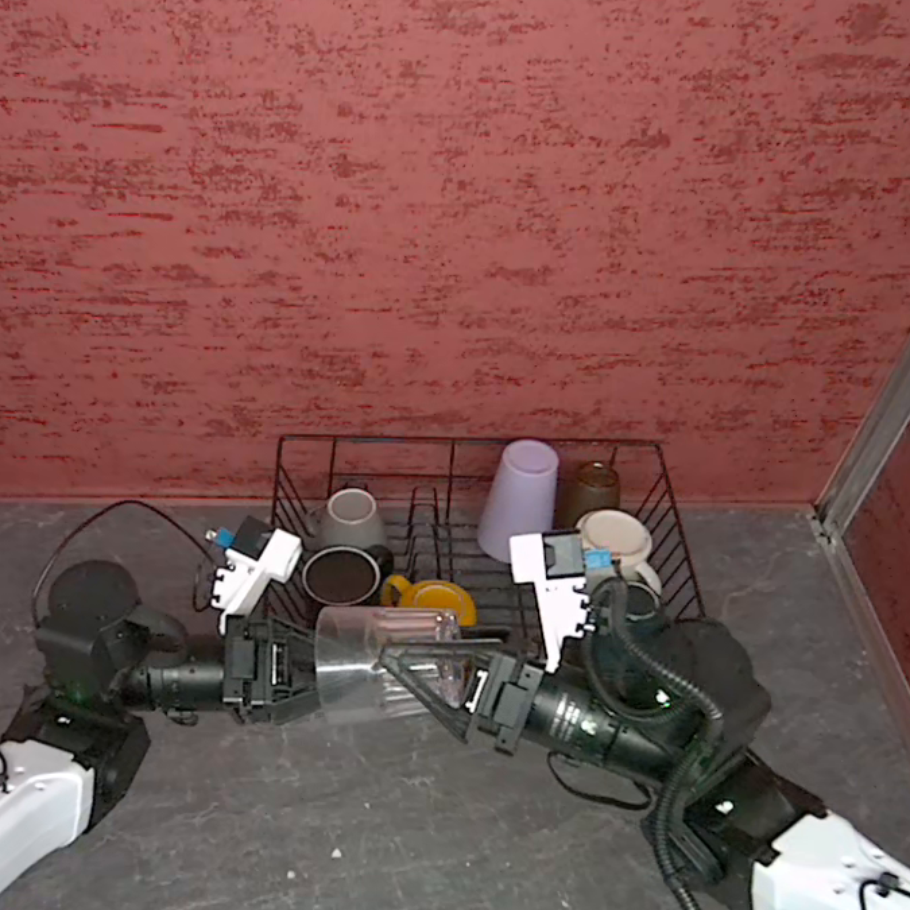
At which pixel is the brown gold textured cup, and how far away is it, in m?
(596, 484), 1.129 m
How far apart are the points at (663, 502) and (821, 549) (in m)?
0.274
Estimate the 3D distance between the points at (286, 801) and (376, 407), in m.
0.475
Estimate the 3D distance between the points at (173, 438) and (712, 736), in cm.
80.9
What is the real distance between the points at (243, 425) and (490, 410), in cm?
29.5
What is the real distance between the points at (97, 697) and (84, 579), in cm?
8.0
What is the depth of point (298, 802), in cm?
97.8
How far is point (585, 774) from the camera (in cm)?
100.5
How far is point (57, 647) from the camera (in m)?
0.614
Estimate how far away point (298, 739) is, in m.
1.025
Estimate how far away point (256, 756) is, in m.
1.011
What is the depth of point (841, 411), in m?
1.174
